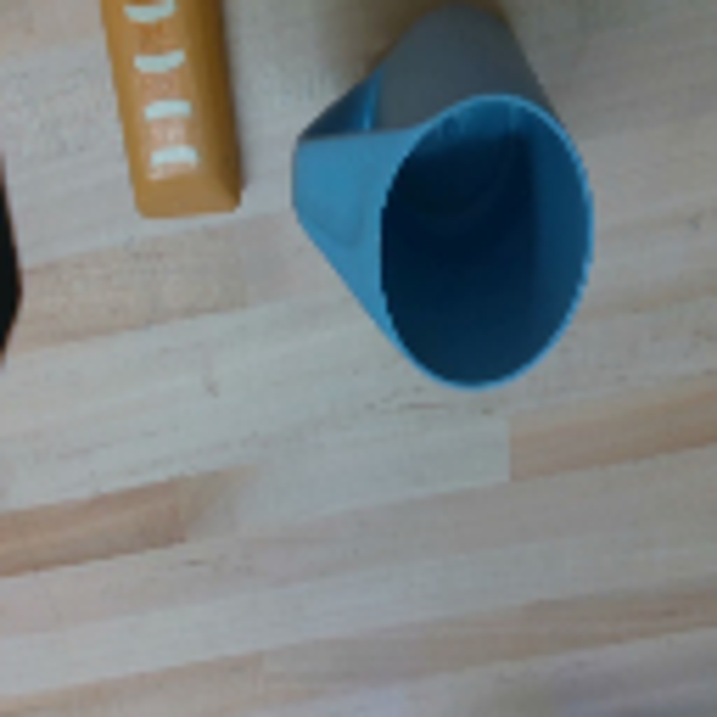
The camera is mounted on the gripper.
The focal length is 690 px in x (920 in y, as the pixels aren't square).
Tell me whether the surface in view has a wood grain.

Yes, it does.

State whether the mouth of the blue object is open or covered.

Open

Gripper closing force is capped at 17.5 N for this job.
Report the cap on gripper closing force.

17.5 N

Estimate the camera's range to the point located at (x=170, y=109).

11.5 inches

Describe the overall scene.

A blue cup-like object with an open round mouth rests on a pale wooden surface made of joined strips. To its left is part of an orange-brown object with a row of white marks, and a dark shape shows at the left edge. The lower part of the surface is clear.

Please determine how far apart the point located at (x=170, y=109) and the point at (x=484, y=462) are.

8.6 inches

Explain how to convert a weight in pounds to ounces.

Multiply the number of pounds by 16 to get ounces.

